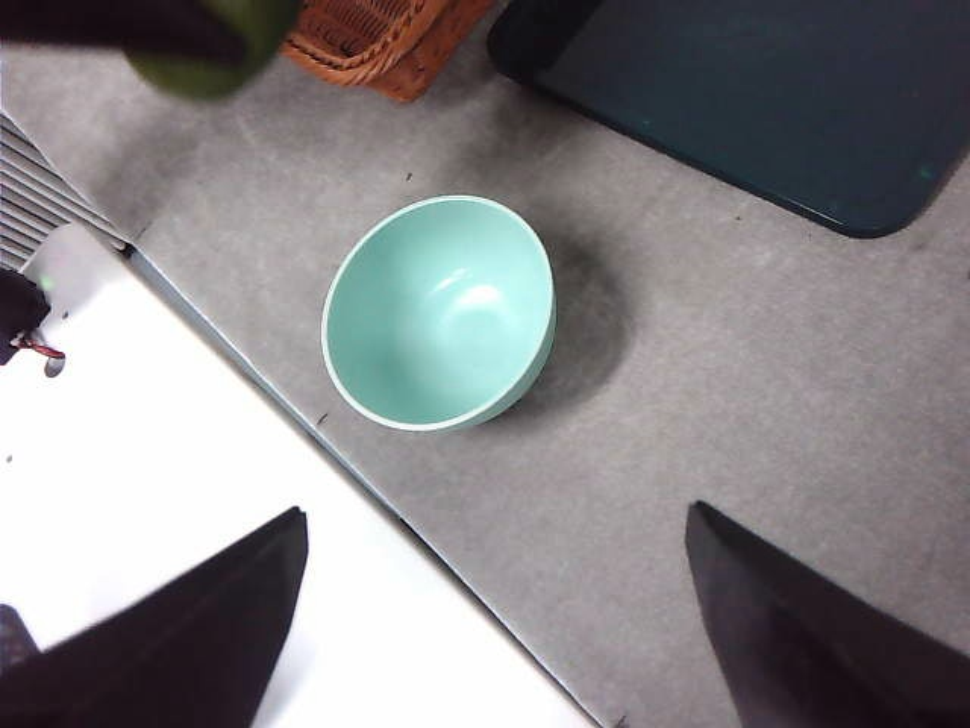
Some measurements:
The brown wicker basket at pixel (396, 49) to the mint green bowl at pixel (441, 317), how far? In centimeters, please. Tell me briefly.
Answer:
Estimated: 15.0 cm.
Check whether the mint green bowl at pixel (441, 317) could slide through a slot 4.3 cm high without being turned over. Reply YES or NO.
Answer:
NO
